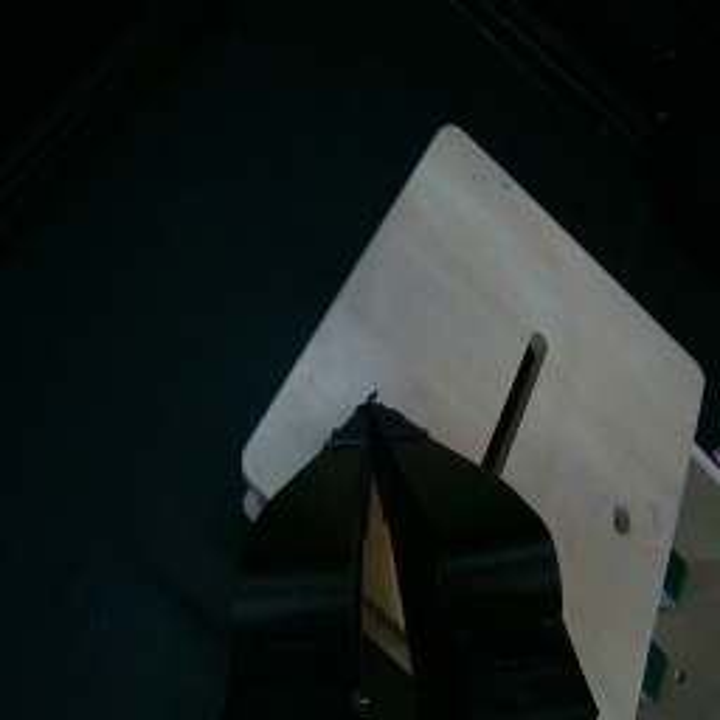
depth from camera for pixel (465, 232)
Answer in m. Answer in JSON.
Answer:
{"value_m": 0.171}
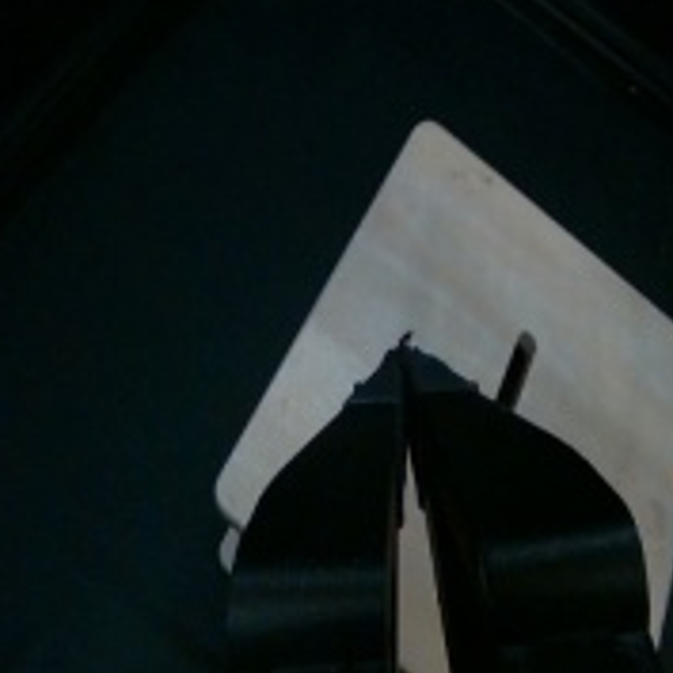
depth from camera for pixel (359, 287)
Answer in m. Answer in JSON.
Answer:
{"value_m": 0.206}
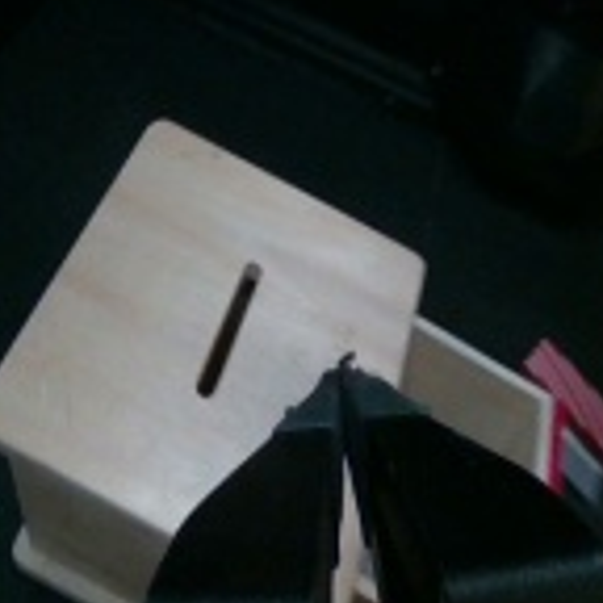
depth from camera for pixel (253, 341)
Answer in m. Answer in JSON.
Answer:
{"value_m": 0.284}
